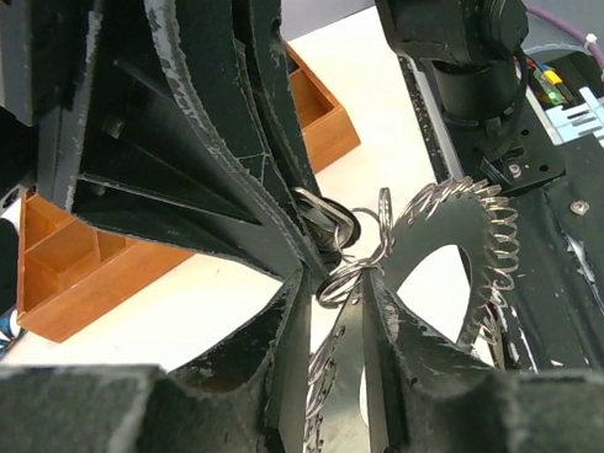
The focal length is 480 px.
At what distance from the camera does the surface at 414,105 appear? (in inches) 17.6 inches
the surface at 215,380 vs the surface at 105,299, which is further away the surface at 105,299
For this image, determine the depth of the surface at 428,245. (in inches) 6.7 inches
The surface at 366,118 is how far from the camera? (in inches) 18.4 inches
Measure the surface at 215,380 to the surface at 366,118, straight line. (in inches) 16.7 inches
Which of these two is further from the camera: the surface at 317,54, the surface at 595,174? the surface at 317,54
